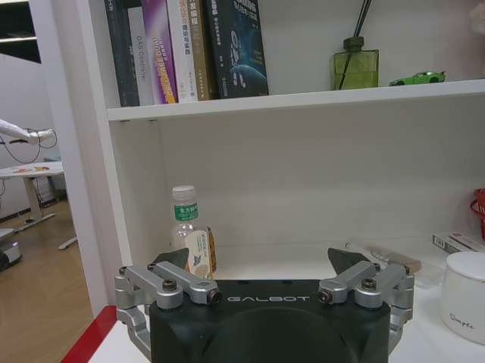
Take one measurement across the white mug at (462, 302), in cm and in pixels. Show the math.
Physical size ≈ 11.2 cm
Edge pixels: (462, 252), (462, 336)
Apparent size = 336 - 252 = 84 px
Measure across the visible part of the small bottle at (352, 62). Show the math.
Physical size ≈ 9.4 cm
Edge pixels: (331, 63), (378, 62)
Apparent size = √((378 - 331)² + (63 - 62)²) = 47 px
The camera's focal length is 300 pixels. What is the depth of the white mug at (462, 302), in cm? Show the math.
Depth = focal length × physical size / apparent size = 300 × 11.2 / 84 = 40.0 cm
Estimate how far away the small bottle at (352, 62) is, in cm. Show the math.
Depth = focal length × physical size / apparent size = 300 × 9.4 / 47 = 60.0 cm
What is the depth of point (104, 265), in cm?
80.2
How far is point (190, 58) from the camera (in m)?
0.487
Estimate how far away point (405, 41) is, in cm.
63.6
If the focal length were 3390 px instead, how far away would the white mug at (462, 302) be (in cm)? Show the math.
Depth = focal length × physical size / apparent size = 3390 × 11.2 / 84 = 452.0 cm
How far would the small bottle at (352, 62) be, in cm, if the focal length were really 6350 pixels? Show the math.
Depth = focal length × physical size / apparent size = 6350 × 9.4 / 47 = 1270.0 cm
